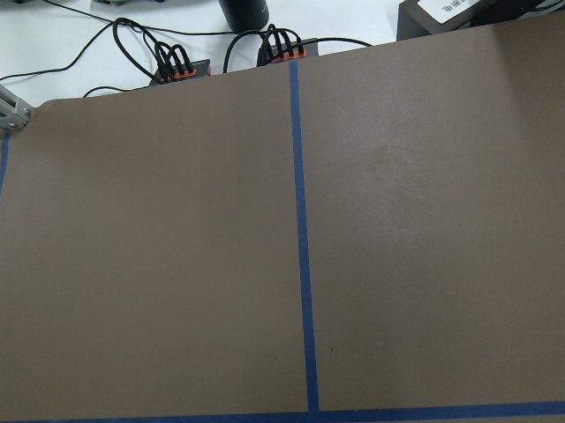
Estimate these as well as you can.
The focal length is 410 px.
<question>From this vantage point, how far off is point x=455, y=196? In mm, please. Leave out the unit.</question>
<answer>410</answer>
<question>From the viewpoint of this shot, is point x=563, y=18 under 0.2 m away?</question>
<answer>No.</answer>
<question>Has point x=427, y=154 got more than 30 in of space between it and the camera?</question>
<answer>No.</answer>
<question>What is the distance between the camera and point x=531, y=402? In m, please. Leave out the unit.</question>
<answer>0.339</answer>
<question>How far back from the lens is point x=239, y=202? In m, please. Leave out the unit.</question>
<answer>0.457</answer>
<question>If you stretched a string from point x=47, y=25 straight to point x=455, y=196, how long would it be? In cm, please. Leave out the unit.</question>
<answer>81.5</answer>
